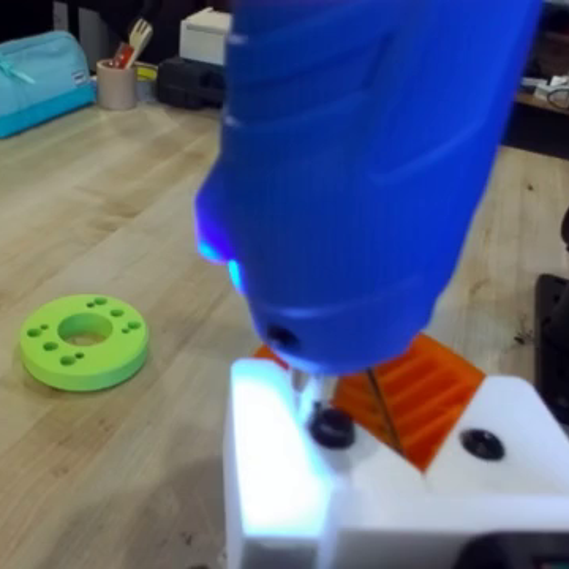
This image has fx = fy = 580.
Question: Can I get the width of the lime-green disc at <86, 331> in cm? Roughly is fine.
Answer: 9

Question: At what distance from the camera does the lime-green disc at <86, 331> appear in cm? Roughly is fine.
Answer: 42

